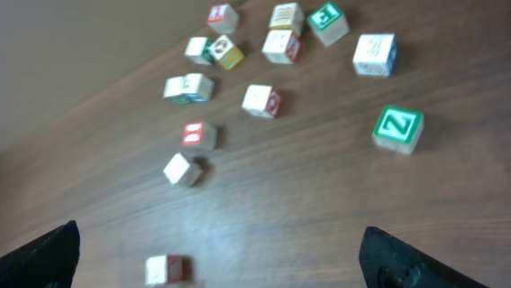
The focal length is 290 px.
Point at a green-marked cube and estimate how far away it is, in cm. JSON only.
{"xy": [397, 130], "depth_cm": 24.6}
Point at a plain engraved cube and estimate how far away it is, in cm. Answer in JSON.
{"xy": [376, 52], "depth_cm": 27.9}
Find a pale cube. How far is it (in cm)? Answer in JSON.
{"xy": [261, 102], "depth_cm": 33.6}
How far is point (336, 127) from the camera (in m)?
0.307
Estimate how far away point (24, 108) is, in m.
0.642
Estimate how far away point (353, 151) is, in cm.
29.0
